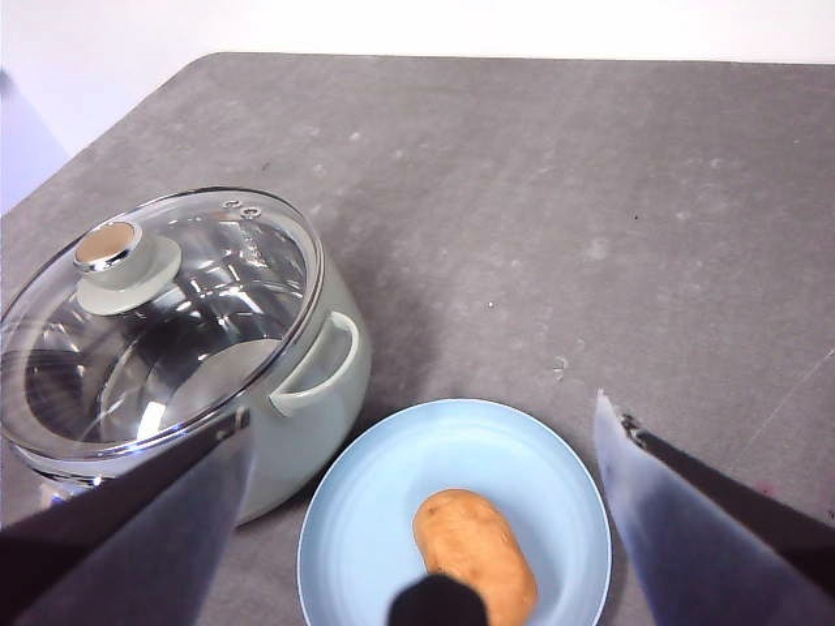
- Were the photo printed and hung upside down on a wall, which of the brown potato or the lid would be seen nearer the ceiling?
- the brown potato
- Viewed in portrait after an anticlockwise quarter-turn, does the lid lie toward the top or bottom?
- bottom
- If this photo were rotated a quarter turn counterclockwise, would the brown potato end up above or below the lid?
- above
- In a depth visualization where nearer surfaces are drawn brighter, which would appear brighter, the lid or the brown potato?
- the brown potato
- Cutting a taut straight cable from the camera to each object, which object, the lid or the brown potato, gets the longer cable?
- the lid
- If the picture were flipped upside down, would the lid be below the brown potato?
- yes
